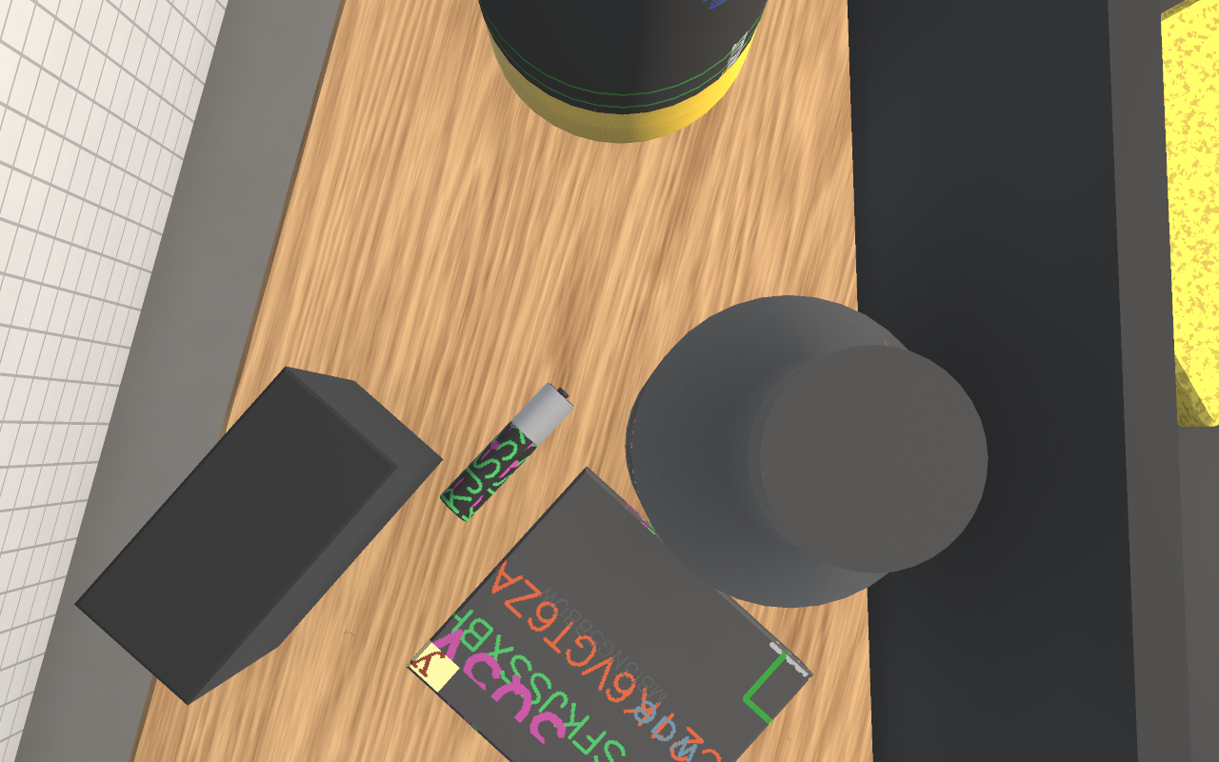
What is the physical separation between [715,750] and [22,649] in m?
0.94

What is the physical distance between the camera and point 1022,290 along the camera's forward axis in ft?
0.86

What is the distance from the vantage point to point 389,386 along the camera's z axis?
0.43 metres

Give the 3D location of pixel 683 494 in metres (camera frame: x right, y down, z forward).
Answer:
(0.013, 0.020, 0.274)

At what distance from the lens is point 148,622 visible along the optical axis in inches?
13.25

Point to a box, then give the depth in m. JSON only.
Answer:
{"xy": [258, 531], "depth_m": 0.337}

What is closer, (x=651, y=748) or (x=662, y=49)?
(x=662, y=49)

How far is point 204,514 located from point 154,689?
0.12 meters

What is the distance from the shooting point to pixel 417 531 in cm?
43.2

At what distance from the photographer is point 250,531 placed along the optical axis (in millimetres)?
337

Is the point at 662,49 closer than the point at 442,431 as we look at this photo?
Yes

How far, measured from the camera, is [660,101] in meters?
0.39

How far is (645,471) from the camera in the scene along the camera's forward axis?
0.29 meters

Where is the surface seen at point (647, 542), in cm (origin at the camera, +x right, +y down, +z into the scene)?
(1.0, 4.3, 40.6)

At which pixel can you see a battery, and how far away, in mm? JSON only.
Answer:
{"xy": [507, 451], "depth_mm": 422}

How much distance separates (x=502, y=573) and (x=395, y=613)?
43mm

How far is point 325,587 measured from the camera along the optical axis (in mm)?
414

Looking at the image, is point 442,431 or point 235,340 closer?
point 442,431

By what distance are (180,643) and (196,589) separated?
0.01 metres
